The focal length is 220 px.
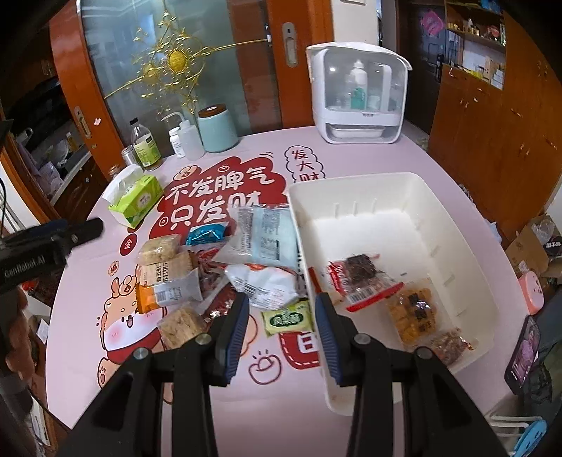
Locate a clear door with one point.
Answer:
[357, 91]

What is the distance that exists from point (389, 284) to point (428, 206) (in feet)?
0.545

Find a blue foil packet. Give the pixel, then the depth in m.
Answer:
[207,234], 0.374 m

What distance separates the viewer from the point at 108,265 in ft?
1.244

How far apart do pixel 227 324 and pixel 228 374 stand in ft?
0.079

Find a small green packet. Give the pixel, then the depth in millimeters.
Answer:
(288,318), 270 millimeters

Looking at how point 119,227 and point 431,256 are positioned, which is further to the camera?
point 119,227

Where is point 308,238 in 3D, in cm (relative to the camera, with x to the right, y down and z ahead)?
(4.6, -0.7, 36.3)

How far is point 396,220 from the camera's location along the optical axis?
1.211ft

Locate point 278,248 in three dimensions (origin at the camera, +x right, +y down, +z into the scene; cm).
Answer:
(-0.5, 1.0, 33.2)

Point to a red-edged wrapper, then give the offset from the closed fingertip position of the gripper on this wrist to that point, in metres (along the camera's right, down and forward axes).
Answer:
[362,278], offset (0.109, 0.013, 0.148)

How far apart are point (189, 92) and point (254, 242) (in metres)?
0.585

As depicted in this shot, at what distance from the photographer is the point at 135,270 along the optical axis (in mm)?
363

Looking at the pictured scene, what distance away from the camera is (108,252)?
404 mm

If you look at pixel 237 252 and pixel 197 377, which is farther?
pixel 237 252

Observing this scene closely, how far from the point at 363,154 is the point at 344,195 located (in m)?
0.263

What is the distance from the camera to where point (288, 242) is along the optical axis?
1.133 ft

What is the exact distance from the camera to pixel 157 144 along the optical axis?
0.633 m

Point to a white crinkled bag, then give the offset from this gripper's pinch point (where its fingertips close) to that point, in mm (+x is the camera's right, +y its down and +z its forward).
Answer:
[262, 285], offset (-24, 14, 120)

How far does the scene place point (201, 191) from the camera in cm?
49.0

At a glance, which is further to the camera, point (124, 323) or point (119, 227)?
point (119, 227)

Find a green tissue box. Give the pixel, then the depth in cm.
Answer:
(137, 200), 42.4 cm

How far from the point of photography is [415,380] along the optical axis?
52 millimetres
